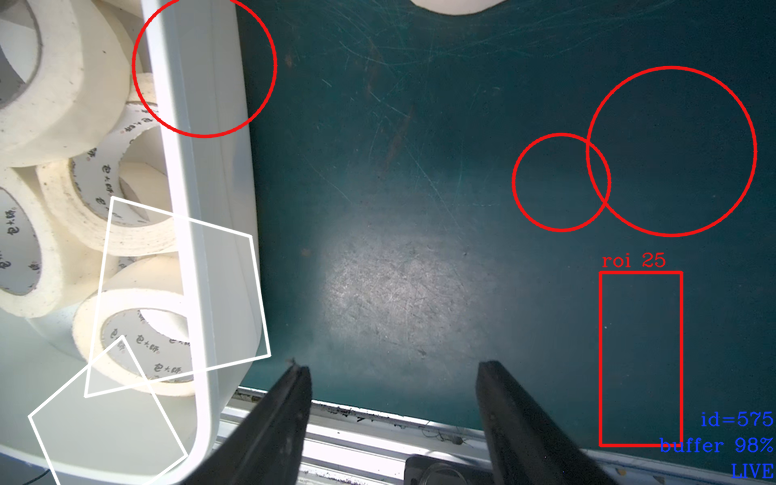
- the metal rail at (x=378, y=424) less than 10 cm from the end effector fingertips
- nope
